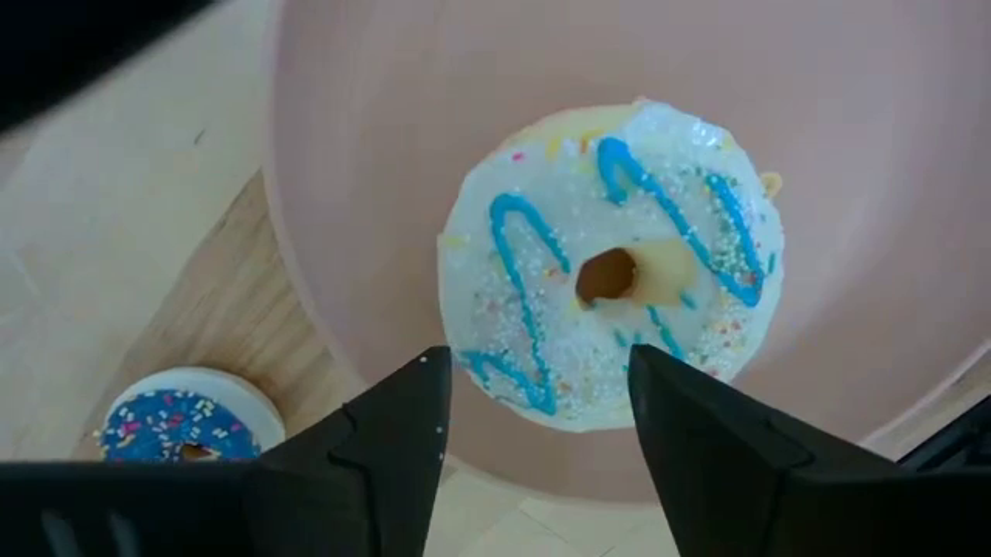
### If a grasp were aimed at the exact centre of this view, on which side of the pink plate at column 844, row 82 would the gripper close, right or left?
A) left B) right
A)

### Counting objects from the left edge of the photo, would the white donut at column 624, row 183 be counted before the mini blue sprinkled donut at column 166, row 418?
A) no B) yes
A)

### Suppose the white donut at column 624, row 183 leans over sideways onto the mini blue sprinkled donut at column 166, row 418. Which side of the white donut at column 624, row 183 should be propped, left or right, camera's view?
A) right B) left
B)

